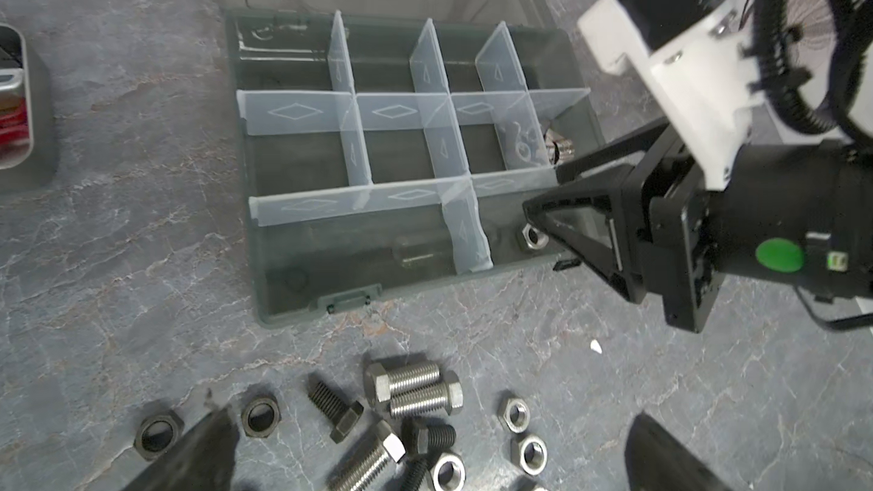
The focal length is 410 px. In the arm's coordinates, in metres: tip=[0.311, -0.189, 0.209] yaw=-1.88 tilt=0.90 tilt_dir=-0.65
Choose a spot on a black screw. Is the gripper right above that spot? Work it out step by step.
Black screw: at (342, 414)
Going straight down, the gripper lands at: (312, 389)
Offset right in the image ≈ 0.018 m
Offset up in the image ≈ -0.014 m
Image right, in the arm's axes = (cos(yaw), sin(yaw)) = (cos(-1.88), sin(-1.88)) = (-0.304, -0.953)
Image up, in the arm's axes = (-sin(yaw), cos(yaw)) = (0.953, -0.304)
Move = offset right × image right + offset up × image up = 0.018 × (-0.304, -0.953) + (-0.014) × (0.953, -0.304) = (-0.019, -0.013) m
Goal = tip + move = (0.311, -0.189) + (-0.019, -0.013) = (0.292, -0.202) m
Distance to move = √((-0.019)² + (-0.013)²) = 0.023 m
Lined up (within 0.02 m)? 0.023 ≥ 0.02, so no
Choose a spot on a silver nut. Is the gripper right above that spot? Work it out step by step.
Silver nut: at (528, 449)
Going straight down, the gripper lands at: (312, 389)
Offset right in the image ≈ 0.163 m
Offset up in the image ≈ -0.043 m
Image right, in the arm's axes = (cos(yaw), sin(yaw)) = (cos(-1.88), sin(-1.88)) = (-0.304, -0.953)
Image up, in the arm's axes = (-sin(yaw), cos(yaw)) = (0.953, -0.304)
Move = offset right × image right + offset up × image up = 0.163 × (-0.304, -0.953) + (-0.043) × (0.953, -0.304) = (-0.091, -0.142) m
Goal = tip + move = (0.311, -0.189) + (-0.091, -0.142) = (0.220, -0.331) m
Distance to move = √((-0.091)² + (-0.142)²) = 0.169 m
Lined up (within 0.02 m)? 0.169 ≥ 0.02, so no
